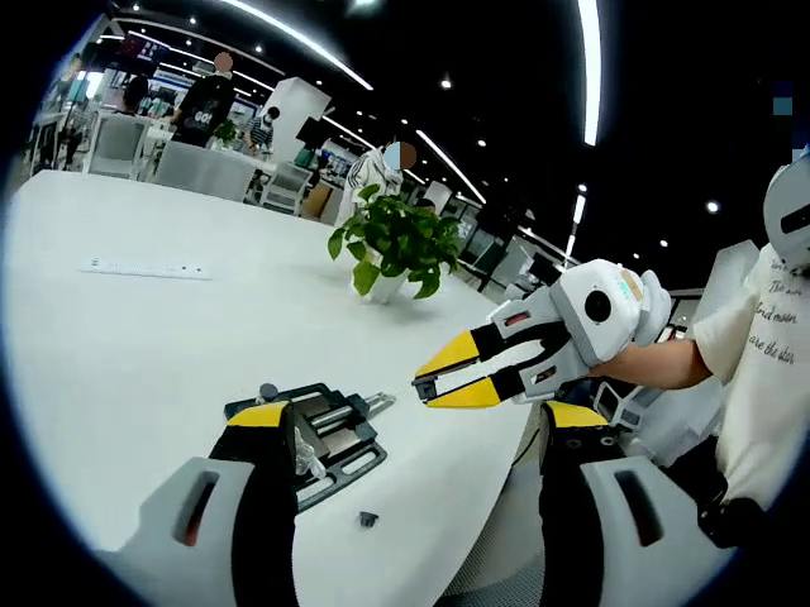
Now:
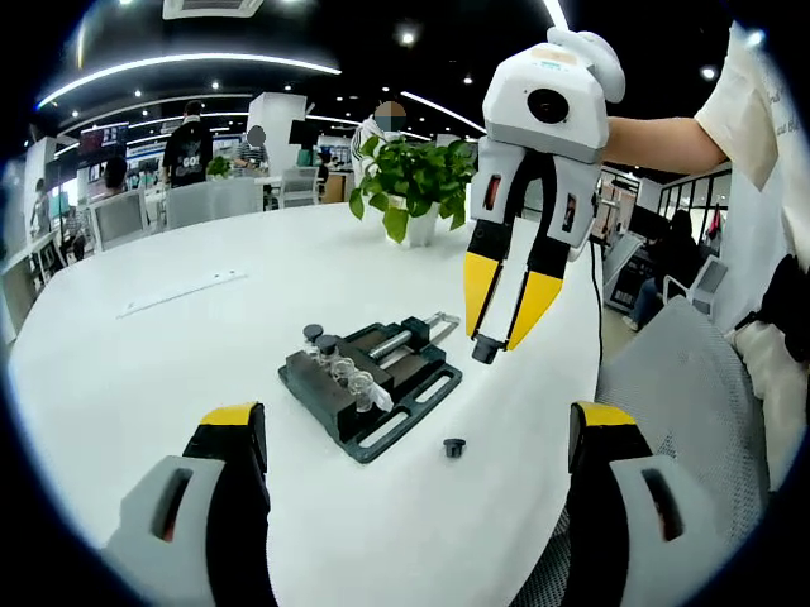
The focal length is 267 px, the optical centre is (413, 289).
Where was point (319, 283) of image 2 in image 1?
[277, 317]
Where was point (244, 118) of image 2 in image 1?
[268, 92]
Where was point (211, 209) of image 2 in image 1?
[200, 177]
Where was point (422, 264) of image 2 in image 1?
[376, 326]
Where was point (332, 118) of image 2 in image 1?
[344, 127]
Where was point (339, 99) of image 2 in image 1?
[359, 113]
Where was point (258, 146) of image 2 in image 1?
[268, 127]
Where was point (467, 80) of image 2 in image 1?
[481, 142]
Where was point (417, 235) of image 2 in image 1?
[380, 292]
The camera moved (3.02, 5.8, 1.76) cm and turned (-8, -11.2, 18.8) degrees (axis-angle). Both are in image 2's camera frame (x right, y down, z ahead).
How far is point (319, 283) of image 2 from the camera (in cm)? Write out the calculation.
In image 1: (277, 317)
Lens distortion: too large to triangulate
Depth by eye ~ 44.8 cm
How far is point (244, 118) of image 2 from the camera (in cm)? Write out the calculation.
In image 1: (268, 92)
Lens distortion: too large to triangulate
Depth by eye ~ 427.6 cm
